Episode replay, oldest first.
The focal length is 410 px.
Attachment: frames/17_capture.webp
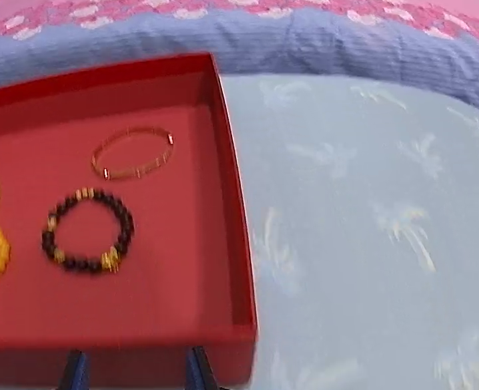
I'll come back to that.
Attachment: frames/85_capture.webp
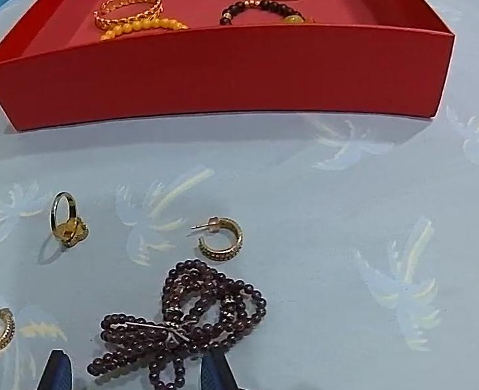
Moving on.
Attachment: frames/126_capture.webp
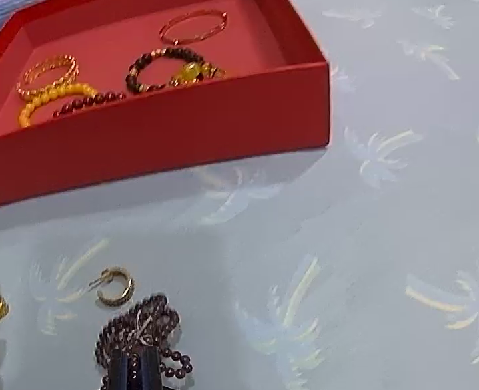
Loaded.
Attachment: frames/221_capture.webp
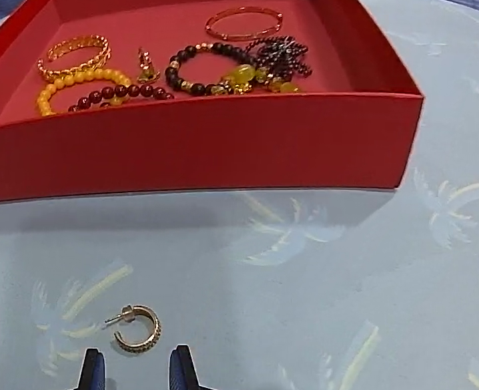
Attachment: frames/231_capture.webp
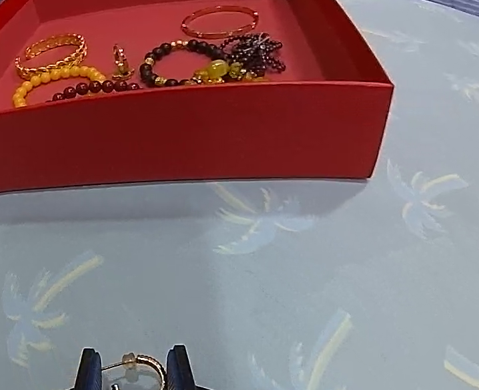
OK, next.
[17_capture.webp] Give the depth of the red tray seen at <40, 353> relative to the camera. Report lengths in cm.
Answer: 13.5 centimeters
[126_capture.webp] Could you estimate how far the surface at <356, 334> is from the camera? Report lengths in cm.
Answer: 15.2 centimeters
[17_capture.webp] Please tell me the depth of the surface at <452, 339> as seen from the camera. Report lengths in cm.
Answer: 18.9 centimeters
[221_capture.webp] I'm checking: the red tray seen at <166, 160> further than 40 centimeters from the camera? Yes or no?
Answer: no
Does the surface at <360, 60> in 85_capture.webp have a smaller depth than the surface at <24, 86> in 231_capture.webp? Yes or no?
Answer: yes
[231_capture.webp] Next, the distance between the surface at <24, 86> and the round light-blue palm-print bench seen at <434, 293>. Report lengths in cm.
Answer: 26.6 centimeters
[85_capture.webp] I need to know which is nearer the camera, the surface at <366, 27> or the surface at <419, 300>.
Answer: the surface at <419, 300>
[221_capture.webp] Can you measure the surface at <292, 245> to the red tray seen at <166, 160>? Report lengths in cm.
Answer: 6.3 centimeters
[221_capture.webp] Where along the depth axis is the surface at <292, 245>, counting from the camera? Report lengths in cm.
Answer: 16.7 centimeters
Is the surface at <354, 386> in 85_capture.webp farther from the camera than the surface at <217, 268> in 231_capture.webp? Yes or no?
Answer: no
